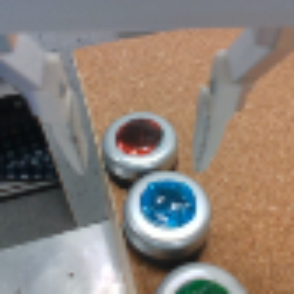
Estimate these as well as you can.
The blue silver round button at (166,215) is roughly 0.062 meters across.
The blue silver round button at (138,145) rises 0.042 meters from the work surface.
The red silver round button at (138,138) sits 0.320 meters from the camera.
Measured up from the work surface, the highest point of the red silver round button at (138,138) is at 0.042 meters.
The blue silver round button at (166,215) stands 0.042 meters high.
